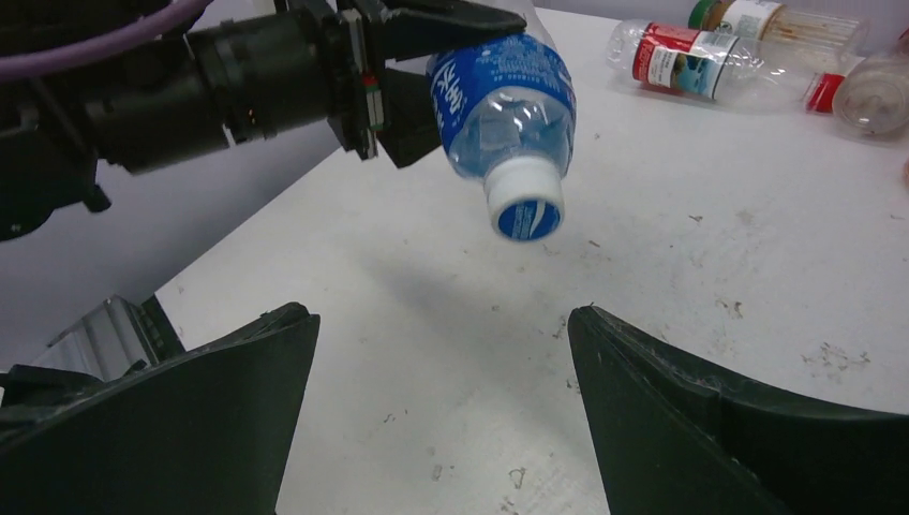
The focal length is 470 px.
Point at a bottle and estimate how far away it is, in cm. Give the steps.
Pixel: (500, 83)
Endpoints: (441, 135), (575, 106)
Size in the image = sqrt((575 - 441)**2 + (135 - 106)**2) = 137 px
Actual size ~ 6.2 cm
Depth = focal length * actual size / size in the image = 470 * 6.2 / 137 = 21.3 cm
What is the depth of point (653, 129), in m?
0.502
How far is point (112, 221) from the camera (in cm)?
54.2
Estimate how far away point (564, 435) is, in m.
0.333
